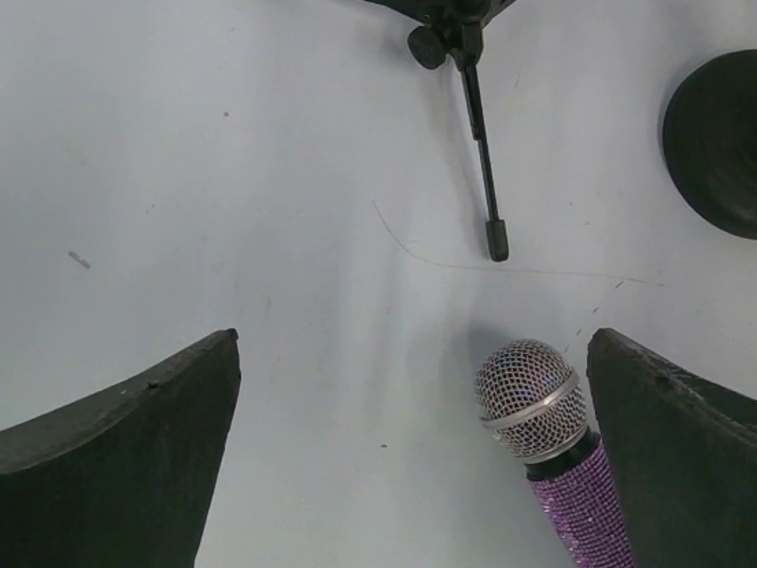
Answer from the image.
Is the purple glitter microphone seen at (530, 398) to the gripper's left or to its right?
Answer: Looks like right.
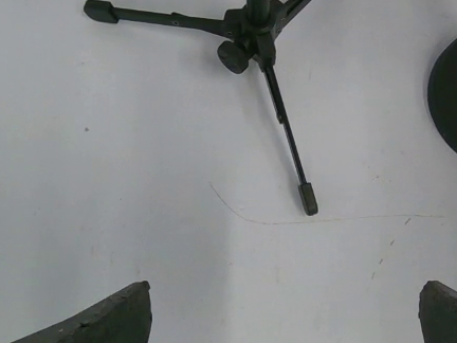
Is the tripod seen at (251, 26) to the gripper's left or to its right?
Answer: Looks like left.
